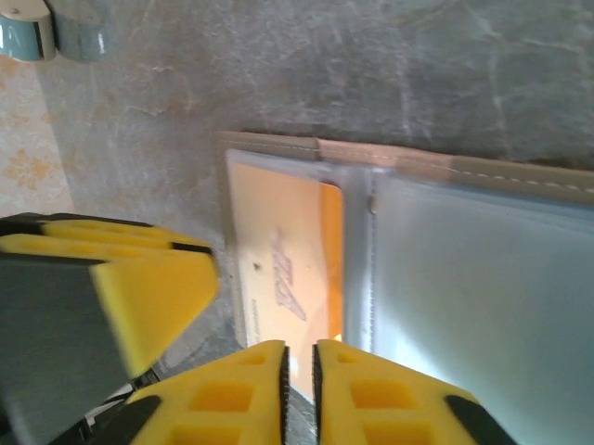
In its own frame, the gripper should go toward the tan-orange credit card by 0.2 inches left and 0.6 inches up.
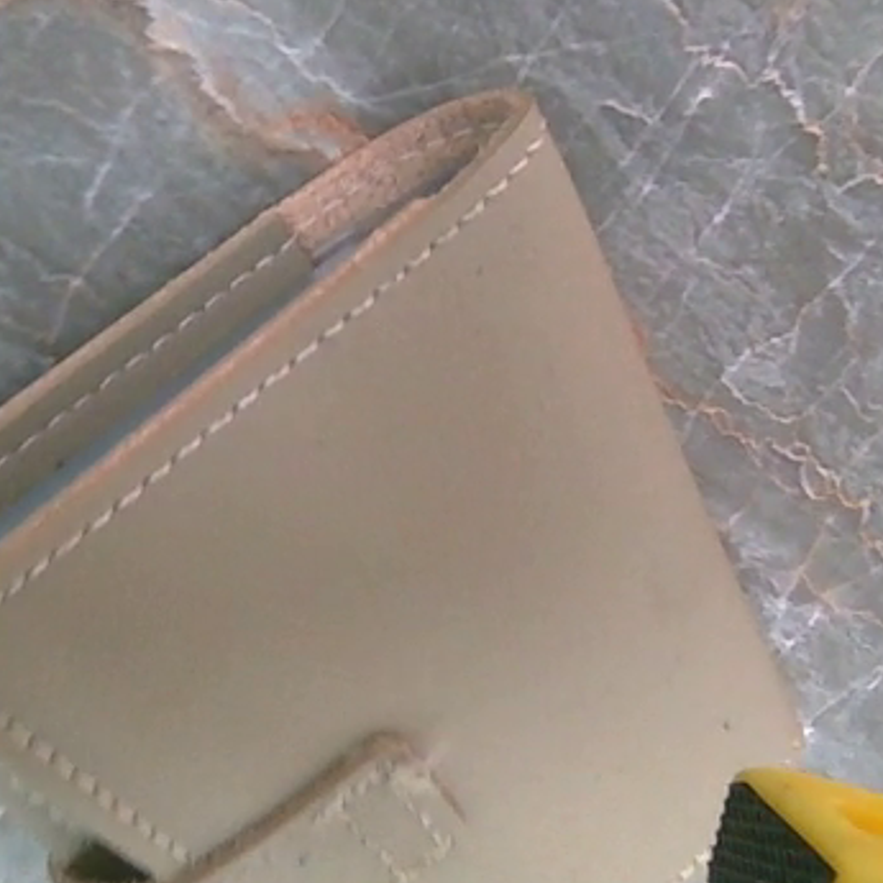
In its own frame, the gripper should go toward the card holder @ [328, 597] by 0.0 inches left and 0.8 inches up.
